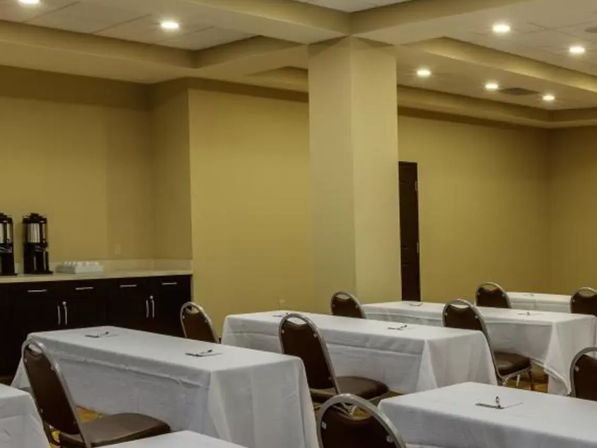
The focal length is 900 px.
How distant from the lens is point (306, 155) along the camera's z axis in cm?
1132

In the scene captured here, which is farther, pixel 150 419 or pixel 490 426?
pixel 150 419

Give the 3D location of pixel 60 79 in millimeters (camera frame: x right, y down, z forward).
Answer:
(-2471, -1501, 10104)

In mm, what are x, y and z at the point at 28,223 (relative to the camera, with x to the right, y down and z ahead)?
(-2705, 20, 9651)

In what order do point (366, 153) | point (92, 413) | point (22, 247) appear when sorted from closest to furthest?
point (92, 413) < point (366, 153) < point (22, 247)

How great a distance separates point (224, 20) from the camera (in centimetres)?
765

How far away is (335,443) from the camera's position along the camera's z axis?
2.96 metres

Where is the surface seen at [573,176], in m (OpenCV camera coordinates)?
(4.61, -0.80, 14.83)

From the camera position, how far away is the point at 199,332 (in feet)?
21.4

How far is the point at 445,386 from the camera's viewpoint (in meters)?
4.84

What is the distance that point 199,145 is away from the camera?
10229mm

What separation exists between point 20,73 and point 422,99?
492 centimetres

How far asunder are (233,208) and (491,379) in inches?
211

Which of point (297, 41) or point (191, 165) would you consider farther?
point (191, 165)

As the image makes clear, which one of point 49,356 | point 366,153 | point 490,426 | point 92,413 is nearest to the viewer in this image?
point 490,426

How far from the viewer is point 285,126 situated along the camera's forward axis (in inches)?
439

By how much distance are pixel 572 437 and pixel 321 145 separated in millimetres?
5761

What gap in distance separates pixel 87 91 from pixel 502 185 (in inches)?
268

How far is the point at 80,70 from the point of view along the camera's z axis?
31.9 feet

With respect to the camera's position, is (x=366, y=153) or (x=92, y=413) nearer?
(x=92, y=413)

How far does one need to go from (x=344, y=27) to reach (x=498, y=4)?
1565mm

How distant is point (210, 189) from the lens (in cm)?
1034

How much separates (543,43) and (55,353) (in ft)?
18.4
